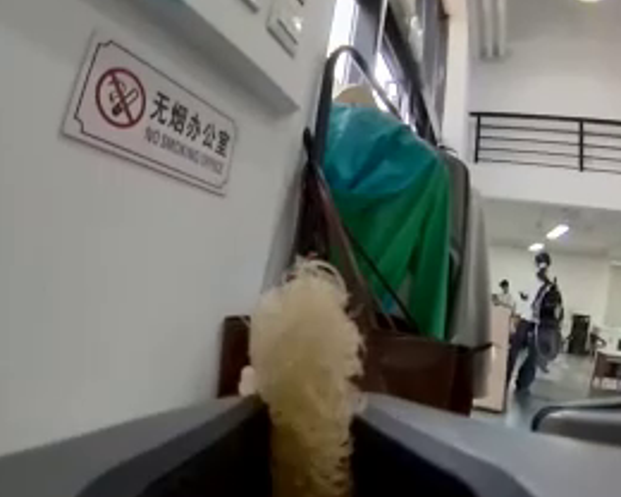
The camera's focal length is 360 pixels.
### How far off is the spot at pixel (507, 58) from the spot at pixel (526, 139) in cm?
133.2

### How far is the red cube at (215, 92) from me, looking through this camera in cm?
red cube not visible

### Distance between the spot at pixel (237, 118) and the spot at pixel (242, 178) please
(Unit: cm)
9.2

